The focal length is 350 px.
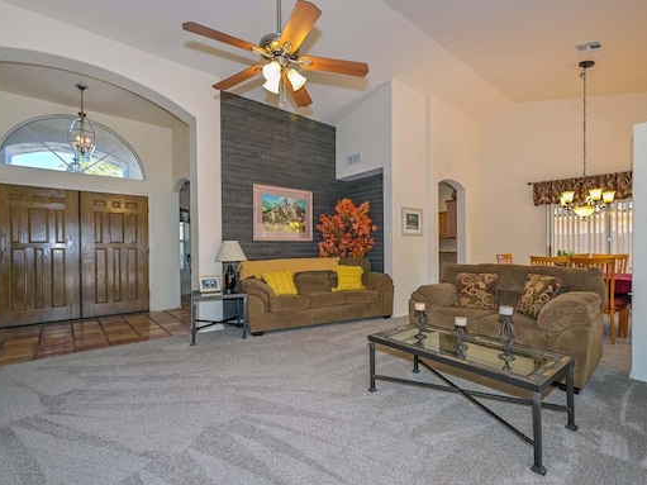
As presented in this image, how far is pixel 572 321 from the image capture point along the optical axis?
241 centimetres

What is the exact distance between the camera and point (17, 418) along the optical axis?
2431 mm

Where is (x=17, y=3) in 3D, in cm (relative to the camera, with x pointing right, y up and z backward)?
(-291, 229, -364)

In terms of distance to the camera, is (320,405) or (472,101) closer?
(320,405)

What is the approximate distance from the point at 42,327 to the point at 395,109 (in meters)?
6.18

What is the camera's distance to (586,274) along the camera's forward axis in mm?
2953

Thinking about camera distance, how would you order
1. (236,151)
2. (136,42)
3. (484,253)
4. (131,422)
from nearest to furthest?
(131,422) < (136,42) < (236,151) < (484,253)

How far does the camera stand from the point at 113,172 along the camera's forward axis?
6.22 m

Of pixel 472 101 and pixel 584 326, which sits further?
pixel 472 101

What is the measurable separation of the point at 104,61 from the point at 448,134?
531 cm

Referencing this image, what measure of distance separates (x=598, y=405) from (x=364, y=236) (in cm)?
406

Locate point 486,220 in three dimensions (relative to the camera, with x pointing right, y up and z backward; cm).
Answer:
(354, 46, -717)

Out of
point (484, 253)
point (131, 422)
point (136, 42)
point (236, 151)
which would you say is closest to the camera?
point (131, 422)

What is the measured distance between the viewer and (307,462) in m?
1.77

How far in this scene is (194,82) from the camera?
16.2 ft

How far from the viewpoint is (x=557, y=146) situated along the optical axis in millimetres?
6266

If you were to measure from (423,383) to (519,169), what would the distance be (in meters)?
5.84

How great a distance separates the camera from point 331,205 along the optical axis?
651cm

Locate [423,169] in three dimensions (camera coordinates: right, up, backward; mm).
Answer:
(1781, 1286, -5961)

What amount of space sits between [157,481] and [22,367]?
8.82 feet

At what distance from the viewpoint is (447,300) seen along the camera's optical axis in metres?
3.68

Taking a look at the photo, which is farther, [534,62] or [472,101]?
[472,101]

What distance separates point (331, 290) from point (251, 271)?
4.00 ft
